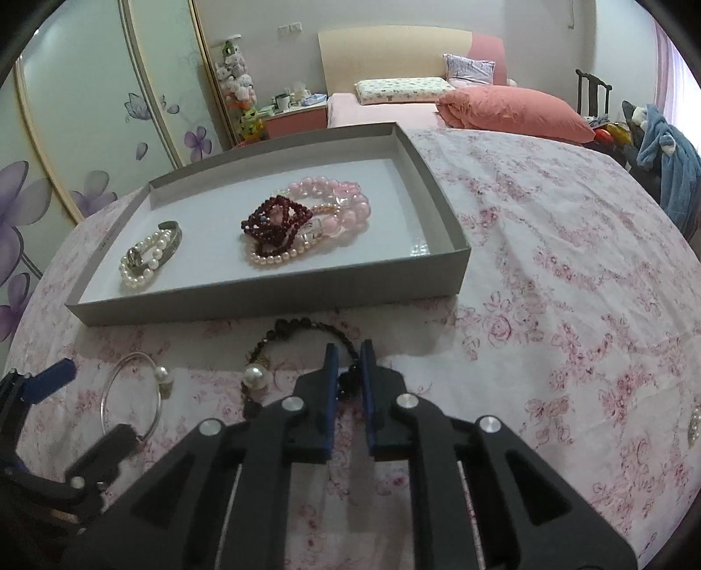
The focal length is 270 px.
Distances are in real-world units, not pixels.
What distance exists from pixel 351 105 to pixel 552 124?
1197 millimetres

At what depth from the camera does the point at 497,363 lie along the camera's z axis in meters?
0.116

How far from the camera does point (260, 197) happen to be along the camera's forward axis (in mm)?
239

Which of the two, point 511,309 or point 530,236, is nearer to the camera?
point 511,309

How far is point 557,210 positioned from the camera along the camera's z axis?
18.3 centimetres

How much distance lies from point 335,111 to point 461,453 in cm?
173.5

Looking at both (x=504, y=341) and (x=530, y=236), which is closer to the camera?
(x=504, y=341)

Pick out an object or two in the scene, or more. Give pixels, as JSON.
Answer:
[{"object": "dark beaded bracelet", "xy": [282, 327]}]

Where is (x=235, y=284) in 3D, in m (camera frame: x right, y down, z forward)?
(-0.056, -0.001, 0.125)

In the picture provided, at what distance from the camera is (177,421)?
0.373 ft

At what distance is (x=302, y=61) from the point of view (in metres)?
1.497

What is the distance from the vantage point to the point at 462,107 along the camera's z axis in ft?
2.945

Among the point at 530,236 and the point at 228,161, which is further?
the point at 228,161

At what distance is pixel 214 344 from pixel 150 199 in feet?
0.902

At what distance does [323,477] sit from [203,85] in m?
2.314

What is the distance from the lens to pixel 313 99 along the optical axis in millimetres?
1578

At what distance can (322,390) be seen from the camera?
88 millimetres

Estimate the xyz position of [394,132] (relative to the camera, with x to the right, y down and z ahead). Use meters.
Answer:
(0.048, -0.165, 0.253)
